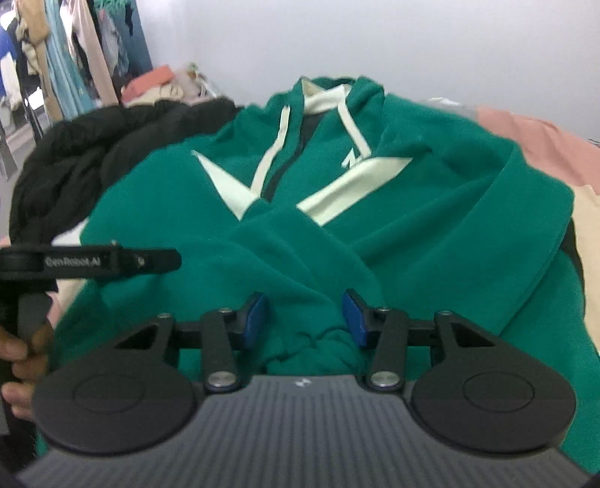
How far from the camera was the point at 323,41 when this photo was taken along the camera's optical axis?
3.934 feet

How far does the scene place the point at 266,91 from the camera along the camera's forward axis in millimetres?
1522

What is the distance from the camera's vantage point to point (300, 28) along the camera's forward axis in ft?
3.905

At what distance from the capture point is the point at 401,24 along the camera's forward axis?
0.991 m

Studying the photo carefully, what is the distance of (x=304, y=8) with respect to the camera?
3.619ft

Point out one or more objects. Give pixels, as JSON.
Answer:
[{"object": "bunched sleeve cuff", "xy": [312, 347]}]

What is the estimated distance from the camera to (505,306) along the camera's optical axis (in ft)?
0.408

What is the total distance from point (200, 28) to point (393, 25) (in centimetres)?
119.6

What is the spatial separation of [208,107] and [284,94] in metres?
0.181

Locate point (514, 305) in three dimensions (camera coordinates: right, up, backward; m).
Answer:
(0.124, -0.043, -0.122)

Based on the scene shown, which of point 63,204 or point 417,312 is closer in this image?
point 417,312

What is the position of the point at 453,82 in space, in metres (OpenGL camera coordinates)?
(0.745, 0.731, -1.067)

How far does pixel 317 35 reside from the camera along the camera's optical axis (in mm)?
1189

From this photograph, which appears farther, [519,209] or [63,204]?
[63,204]

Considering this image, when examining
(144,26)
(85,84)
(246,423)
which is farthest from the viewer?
(144,26)

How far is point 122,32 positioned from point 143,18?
0.529 m

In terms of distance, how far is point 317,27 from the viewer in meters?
1.155

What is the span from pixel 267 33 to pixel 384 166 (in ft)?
4.925
